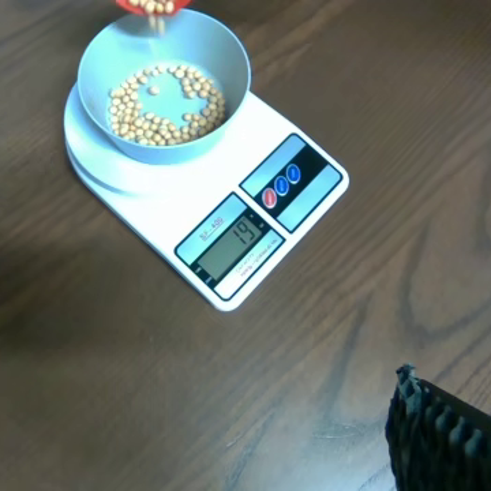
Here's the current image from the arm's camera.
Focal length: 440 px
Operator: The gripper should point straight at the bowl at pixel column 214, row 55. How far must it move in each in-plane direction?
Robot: 0.02m right / 0.05m up
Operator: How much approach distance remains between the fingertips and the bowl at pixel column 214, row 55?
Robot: 0.30m
